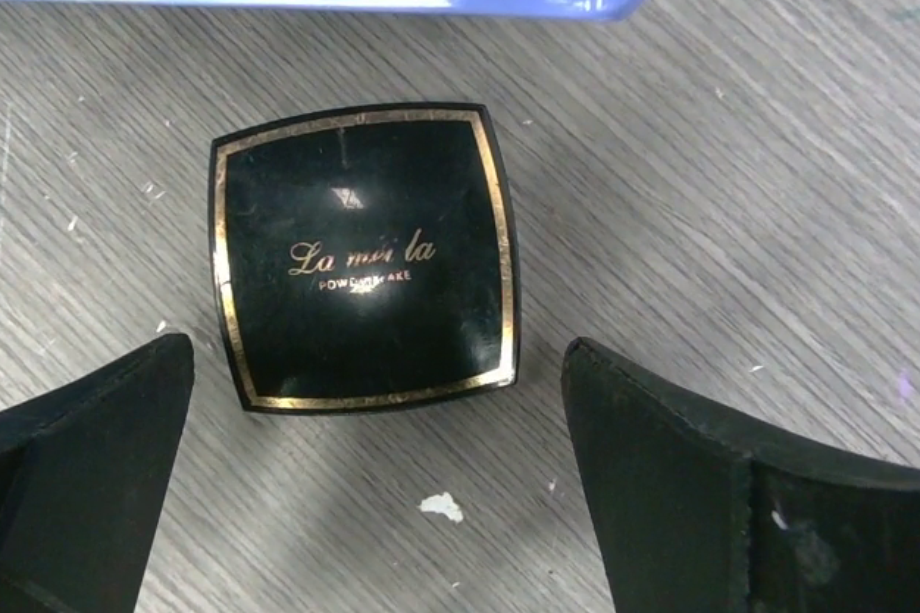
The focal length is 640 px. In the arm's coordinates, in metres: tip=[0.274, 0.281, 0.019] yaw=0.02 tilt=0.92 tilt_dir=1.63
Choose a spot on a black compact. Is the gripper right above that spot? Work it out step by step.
Black compact: at (363, 250)
Where the gripper would land: (371, 351)
Offset right in the image: about -0.001 m
Offset up in the image: about 0.023 m
Image right, in the arm's axes = (cos(yaw), sin(yaw)) = (cos(0.02), sin(0.02)) = (1.000, 0.020)
Image up, in the arm's axes = (-sin(yaw), cos(yaw)) = (-0.020, 1.000)
Move = offset right * image right + offset up * image up = -0.001 * (1.000, 0.020) + 0.023 * (-0.020, 1.000) = (-0.001, 0.023) m
New position = tip + move = (0.274, 0.281) + (-0.001, 0.023) = (0.273, 0.304) m
Distance to move = sqrt((-0.001)^2 + 0.023^2) = 0.023 m
Lined up (within 0.02 m)? 0.023 >= 0.02, so no
